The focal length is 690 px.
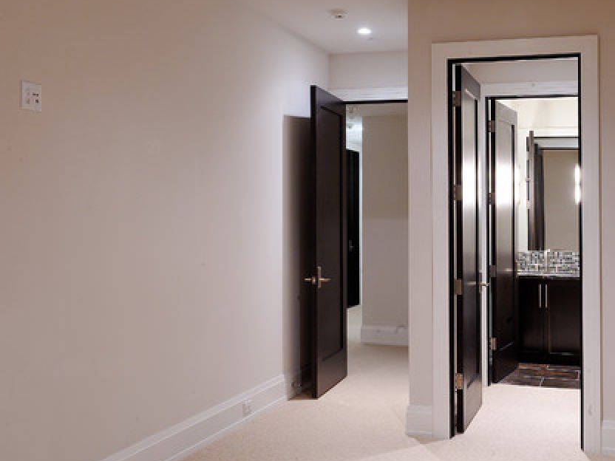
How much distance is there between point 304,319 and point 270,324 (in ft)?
1.83

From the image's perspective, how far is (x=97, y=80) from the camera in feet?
10.7

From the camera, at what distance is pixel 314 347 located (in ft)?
16.7

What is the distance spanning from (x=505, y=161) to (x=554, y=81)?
91cm

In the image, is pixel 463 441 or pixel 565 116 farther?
pixel 565 116

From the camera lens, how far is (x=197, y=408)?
4.05 metres

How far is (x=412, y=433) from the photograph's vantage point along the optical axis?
417 centimetres

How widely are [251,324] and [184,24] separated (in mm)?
1943

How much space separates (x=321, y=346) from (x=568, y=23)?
2817mm

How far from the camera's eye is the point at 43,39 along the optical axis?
2.96 m

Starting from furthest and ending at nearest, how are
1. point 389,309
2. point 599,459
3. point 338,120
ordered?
1. point 389,309
2. point 338,120
3. point 599,459

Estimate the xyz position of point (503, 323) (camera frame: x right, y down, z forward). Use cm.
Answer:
(160, 76, 557)

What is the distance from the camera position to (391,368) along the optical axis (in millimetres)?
6144

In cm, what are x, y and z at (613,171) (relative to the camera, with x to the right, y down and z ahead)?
(172, -33, 378)

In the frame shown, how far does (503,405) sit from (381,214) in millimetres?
3292

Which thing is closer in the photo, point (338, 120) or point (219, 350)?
point (219, 350)

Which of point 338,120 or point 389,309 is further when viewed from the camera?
point 389,309

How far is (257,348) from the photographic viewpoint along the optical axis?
472 cm

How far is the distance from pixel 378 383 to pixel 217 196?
7.34ft

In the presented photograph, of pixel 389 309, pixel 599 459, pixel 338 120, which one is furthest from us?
pixel 389 309

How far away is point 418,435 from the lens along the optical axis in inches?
163

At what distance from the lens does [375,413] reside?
184 inches

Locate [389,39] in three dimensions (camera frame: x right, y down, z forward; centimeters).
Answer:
(63, -147, 529)
